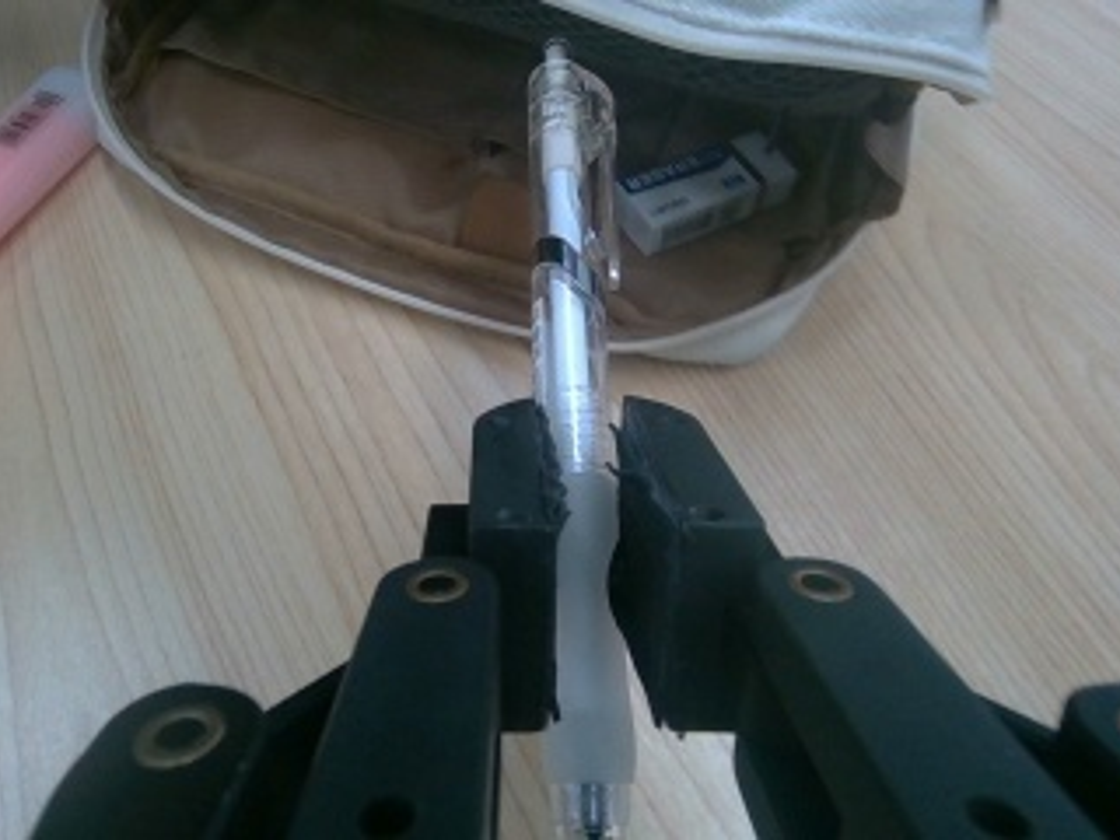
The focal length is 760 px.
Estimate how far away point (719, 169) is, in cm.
18.5
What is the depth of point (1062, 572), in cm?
15.5
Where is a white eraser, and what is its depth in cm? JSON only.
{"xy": [705, 187], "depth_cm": 18.3}
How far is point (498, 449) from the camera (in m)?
0.086
